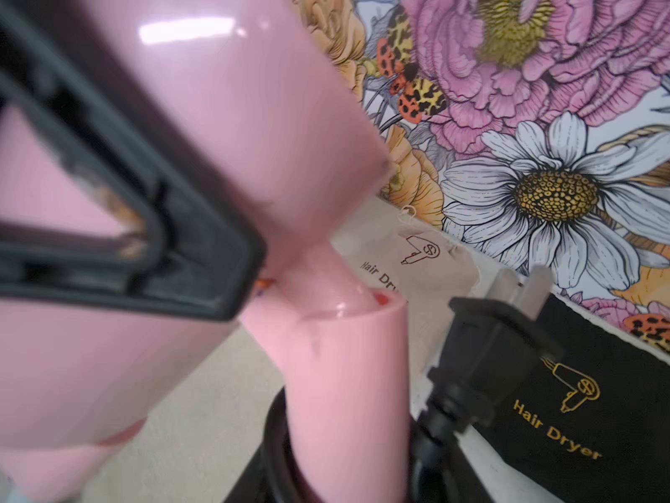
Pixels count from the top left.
Query: Tell me the distance from the viewpoint to the spot at (632, 432). In centimetres, please. Number only.
Result: 28.8
Query: Is it more than 20 cm from the camera to the spot at (599, 117)? (Y/N)
Result: Y
Query: What's the depth of the spot at (561, 452) in this frame? In centimetres, please. Number only.
Result: 28.6
Query: Please report the distance between the lens and the spot at (568, 15). In centimetres, please. Number only.
Result: 31.2
